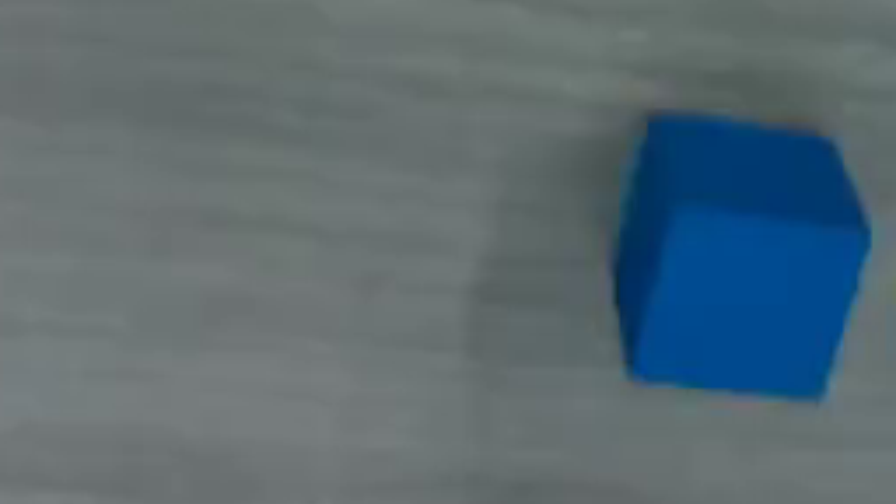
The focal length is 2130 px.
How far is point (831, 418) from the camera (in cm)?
30.1
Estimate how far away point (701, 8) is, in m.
0.272
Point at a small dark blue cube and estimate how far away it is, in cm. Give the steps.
Pixel: (740, 253)
Edge pixels: (719, 386), (763, 127)
Apparent span = sqrt((763 - 719)**2 + (386 - 127)**2) = 263 px
Actual span ~ 3.4 cm
Distance from the camera = focal length * actual span / apparent span = 2130 * 3.4 / 263 = 27.5 cm
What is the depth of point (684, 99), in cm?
27.7
